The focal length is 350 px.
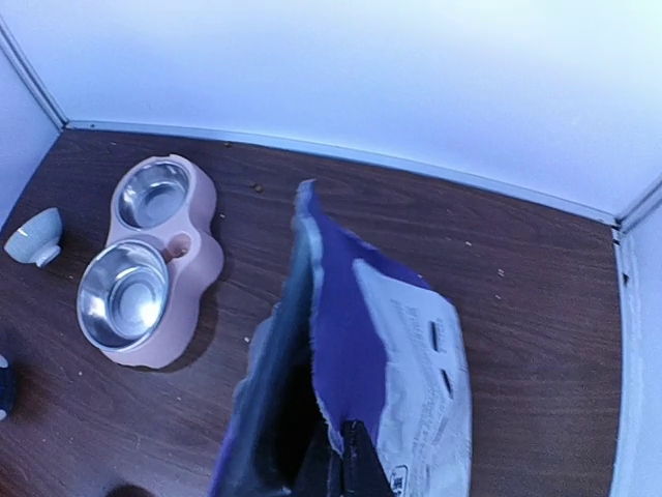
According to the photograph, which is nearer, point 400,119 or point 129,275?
point 129,275

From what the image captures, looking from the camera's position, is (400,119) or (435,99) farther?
(400,119)

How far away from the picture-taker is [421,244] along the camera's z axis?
451mm

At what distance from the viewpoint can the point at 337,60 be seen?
1.317 ft

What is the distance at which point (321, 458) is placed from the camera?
7.0 centimetres

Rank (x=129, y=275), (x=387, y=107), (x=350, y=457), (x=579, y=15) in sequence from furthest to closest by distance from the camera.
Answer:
1. (x=387, y=107)
2. (x=129, y=275)
3. (x=579, y=15)
4. (x=350, y=457)

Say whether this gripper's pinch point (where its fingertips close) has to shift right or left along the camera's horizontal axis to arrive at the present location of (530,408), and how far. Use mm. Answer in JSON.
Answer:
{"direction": "right", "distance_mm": 234}

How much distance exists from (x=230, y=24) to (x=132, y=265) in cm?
33.5

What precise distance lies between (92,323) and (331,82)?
1.434 ft

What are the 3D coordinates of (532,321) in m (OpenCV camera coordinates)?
(0.254, 0.098, 0.400)

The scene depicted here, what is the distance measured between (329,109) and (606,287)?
0.493 meters

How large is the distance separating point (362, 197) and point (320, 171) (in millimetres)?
77

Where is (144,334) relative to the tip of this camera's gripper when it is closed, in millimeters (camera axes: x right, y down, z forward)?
(-214, 44, 249)

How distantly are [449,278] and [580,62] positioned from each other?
1.041 ft

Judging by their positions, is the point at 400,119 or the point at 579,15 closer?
the point at 579,15

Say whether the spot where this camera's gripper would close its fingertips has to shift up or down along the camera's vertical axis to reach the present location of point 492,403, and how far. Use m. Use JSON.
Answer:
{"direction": "down", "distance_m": 0.130}

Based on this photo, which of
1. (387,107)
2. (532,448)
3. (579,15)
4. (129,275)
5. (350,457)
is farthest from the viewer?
(387,107)

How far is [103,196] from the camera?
0.500m

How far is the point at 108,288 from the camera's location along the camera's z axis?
38.9 centimetres

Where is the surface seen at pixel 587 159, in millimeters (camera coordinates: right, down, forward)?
(369, -127, 414)

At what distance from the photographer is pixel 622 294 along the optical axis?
410 mm

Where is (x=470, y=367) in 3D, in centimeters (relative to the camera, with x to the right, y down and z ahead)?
(15.8, 14.3, 37.8)

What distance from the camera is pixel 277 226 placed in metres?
0.467

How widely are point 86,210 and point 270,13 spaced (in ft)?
1.407

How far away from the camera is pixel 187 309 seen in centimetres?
39.3

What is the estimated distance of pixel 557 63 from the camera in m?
0.314

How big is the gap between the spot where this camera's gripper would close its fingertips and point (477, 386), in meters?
0.339
